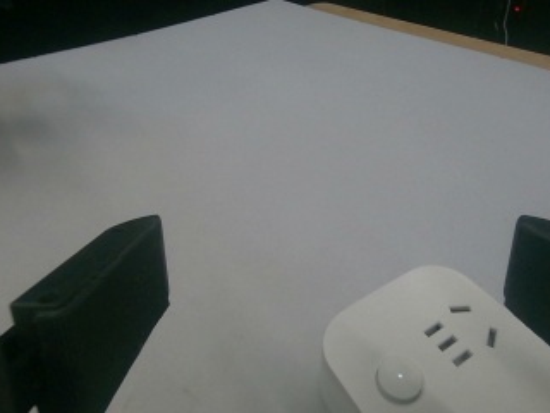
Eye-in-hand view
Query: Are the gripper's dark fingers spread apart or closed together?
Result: Spread apart
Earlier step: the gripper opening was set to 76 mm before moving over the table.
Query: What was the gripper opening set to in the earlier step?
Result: 76 mm
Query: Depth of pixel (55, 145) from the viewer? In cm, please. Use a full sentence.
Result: Relative to the camera, pixel (55, 145) sits at a depth of 31 centimetres.
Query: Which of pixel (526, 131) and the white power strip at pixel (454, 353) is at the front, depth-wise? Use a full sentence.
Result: Of pixel (526, 131) and the white power strip at pixel (454, 353), the camera is closer to the white power strip at pixel (454, 353).
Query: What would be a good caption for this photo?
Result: A white power strip on a pale tabletop, seen between two dark gripper fingers.
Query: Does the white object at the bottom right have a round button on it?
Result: Yes, it does.
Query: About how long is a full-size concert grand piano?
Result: A full-size concert grand piano is about 2.7 metres long.
